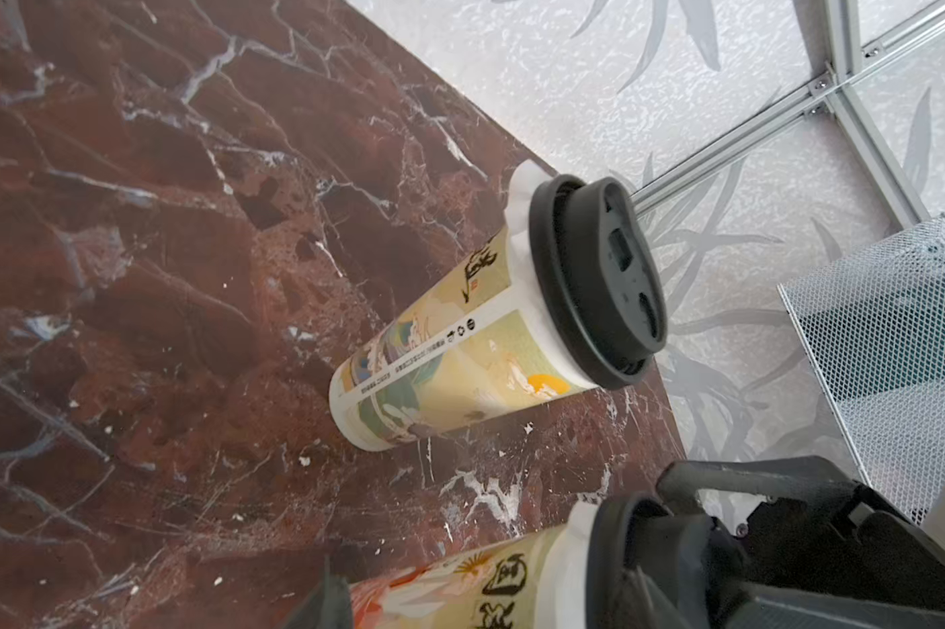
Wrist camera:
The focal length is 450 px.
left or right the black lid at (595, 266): right
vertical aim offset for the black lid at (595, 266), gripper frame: up 0.038 metres
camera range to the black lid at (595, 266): 0.162 metres
